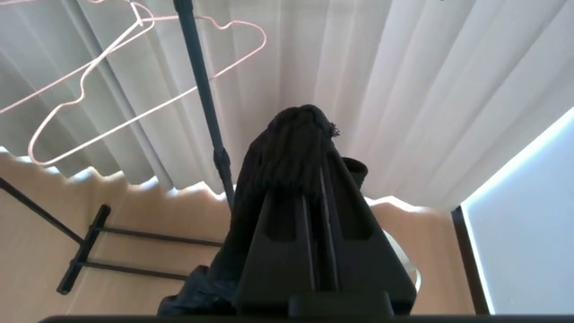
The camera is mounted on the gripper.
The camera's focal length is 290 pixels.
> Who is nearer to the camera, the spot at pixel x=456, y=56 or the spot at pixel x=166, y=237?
spot at pixel x=456, y=56
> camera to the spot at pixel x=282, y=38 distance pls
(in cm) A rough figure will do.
81
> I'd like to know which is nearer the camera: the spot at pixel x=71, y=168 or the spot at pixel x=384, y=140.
spot at pixel x=384, y=140
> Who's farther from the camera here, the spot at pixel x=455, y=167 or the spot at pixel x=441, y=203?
spot at pixel x=441, y=203
